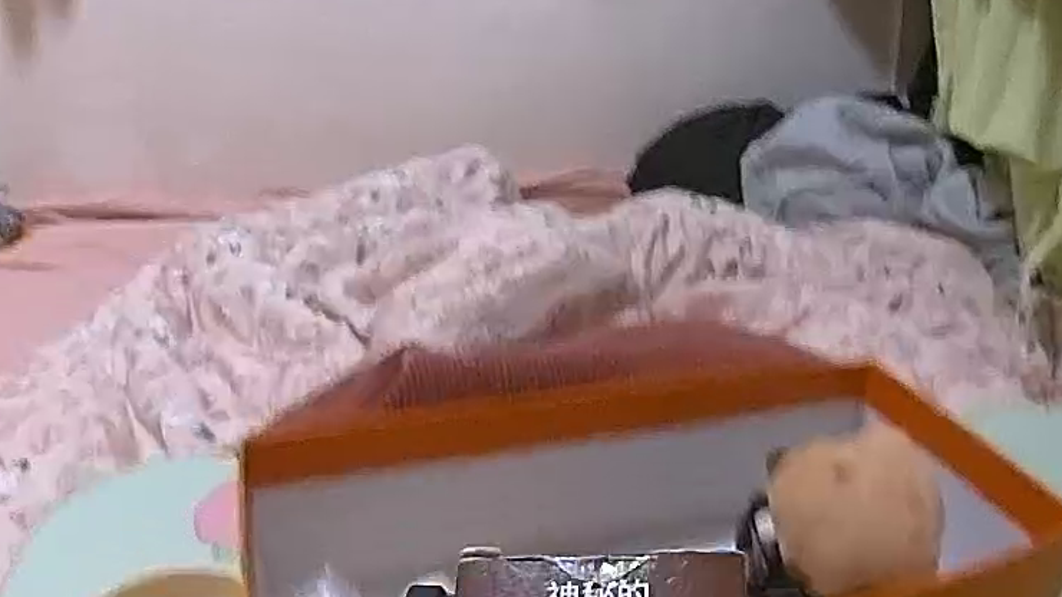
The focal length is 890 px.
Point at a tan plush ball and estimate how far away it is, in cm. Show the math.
Pixel: (853, 501)
Endpoints: (775, 530), (938, 488)
Apparent span = sqrt((938 - 775)^2 + (530 - 488)^2) = 168 px
Physical span: about 5.1 cm
Distance = focal length * physical span / apparent span = 890 * 5.1 / 168 = 27.0 cm
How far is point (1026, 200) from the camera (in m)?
1.024
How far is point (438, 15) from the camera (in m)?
1.324
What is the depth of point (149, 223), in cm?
131.0
